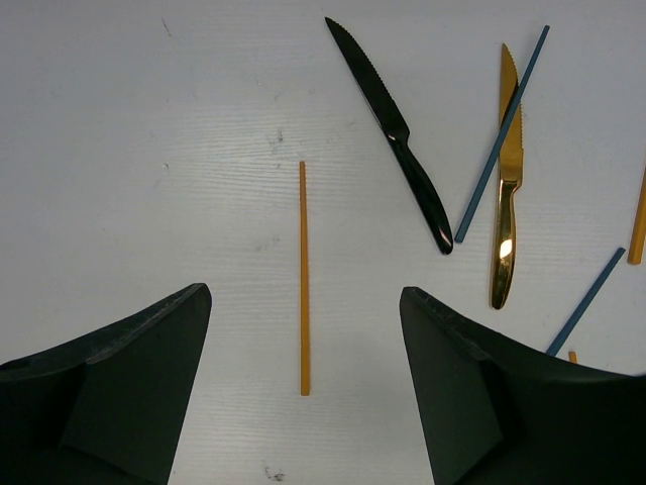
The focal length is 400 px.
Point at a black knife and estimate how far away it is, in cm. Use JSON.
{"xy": [389, 116], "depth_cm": 31.8}
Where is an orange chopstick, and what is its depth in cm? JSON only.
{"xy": [306, 384], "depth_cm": 31.7}
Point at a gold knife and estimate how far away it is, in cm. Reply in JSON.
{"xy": [510, 162], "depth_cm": 31.8}
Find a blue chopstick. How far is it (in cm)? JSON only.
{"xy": [486, 176], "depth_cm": 31.8}
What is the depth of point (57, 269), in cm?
32.2
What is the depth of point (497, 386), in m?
0.07
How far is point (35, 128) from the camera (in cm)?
32.4
